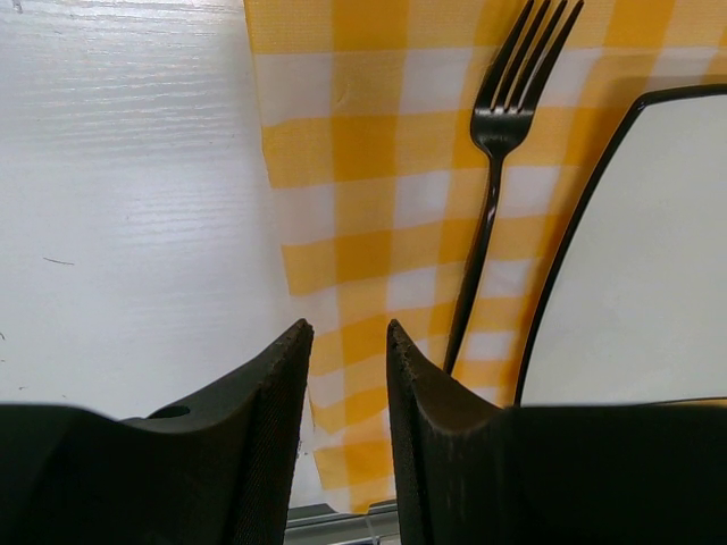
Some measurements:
Locate the fork and estimate the distance from the camera (meters).
[494, 148], 0.187 m
